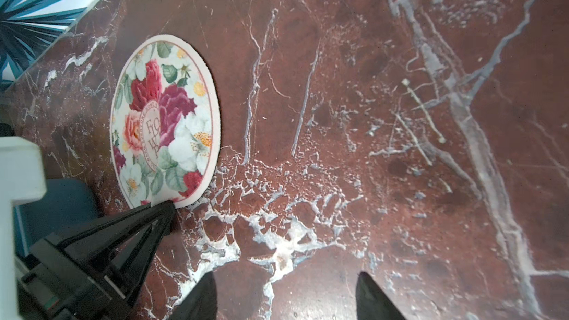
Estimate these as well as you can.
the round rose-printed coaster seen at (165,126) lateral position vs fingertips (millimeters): left: 115
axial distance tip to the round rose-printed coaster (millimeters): 144
